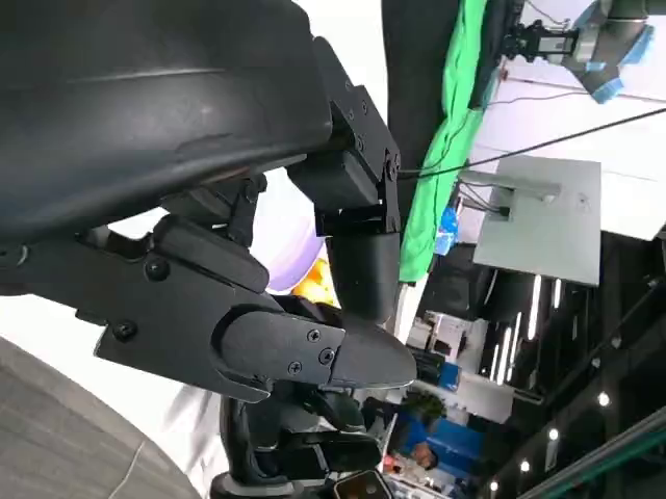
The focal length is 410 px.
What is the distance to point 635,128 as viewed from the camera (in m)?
1.591

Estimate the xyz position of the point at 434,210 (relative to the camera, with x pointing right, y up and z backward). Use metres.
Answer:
(0.193, 0.082, -0.826)

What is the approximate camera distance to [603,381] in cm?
312.3

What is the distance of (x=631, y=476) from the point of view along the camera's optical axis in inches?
99.25

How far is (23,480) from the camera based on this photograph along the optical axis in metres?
1.006

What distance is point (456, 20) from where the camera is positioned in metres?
0.543

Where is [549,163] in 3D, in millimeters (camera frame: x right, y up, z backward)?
(692, 287, -1332)

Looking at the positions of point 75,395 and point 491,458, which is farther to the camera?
point 491,458

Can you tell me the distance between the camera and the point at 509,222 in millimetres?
1237

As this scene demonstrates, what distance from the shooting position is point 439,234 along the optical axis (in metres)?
1.199

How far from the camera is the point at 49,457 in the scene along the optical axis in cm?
106.2

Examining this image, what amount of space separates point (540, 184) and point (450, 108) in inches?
30.18

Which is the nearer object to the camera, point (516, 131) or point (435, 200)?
point (435, 200)

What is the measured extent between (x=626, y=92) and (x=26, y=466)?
7.446 ft

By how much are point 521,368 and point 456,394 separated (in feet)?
2.654

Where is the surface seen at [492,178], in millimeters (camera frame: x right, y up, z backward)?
(488, 231, -1293)

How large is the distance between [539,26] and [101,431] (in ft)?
5.207

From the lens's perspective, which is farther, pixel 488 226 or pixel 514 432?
pixel 514 432

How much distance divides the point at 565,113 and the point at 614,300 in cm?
243.4

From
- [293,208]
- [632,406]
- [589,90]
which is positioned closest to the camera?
[293,208]

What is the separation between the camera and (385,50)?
576 mm

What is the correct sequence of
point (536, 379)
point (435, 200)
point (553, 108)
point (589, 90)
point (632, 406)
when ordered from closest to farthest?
point (435, 200)
point (589, 90)
point (553, 108)
point (632, 406)
point (536, 379)

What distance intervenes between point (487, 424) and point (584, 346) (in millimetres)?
1475
